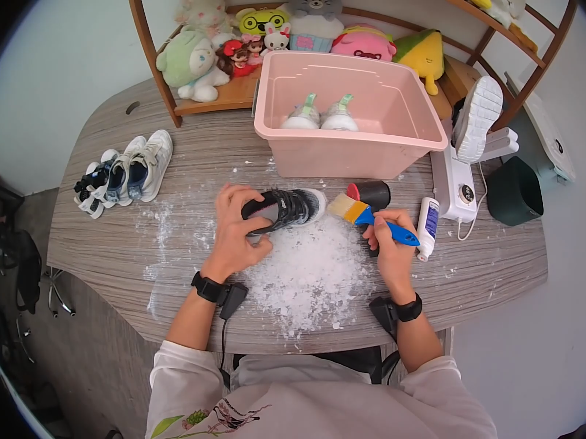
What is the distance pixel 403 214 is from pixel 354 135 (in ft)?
0.460

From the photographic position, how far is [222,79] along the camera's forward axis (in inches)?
19.18

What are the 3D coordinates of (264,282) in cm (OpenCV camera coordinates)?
(-5.5, 11.8, 41.0)

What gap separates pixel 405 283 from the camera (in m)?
0.319

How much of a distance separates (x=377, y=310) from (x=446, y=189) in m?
0.308

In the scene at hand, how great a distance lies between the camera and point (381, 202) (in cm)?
41.0

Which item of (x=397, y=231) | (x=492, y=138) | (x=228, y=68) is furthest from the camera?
(x=228, y=68)

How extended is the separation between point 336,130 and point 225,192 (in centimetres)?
19.8

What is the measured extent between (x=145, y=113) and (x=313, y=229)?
2.060 feet

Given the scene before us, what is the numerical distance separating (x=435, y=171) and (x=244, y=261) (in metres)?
0.489

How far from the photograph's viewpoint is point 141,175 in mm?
403

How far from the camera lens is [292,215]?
37.7 cm

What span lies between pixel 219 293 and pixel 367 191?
1.054ft

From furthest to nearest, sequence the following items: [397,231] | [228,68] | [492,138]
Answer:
[228,68] → [492,138] → [397,231]

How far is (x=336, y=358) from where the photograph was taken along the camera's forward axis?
0.467m

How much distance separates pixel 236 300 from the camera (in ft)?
1.204

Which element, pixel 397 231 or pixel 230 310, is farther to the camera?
pixel 230 310

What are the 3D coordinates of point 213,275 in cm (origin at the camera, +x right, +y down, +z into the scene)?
(-13.3, 9.3, 35.2)

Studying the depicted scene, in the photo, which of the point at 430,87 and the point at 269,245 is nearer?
the point at 269,245

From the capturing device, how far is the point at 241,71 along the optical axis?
500mm

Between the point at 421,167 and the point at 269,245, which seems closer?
the point at 269,245

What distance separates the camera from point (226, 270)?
1.156ft

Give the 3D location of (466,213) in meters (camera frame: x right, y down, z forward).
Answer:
(0.389, -0.014, 0.396)
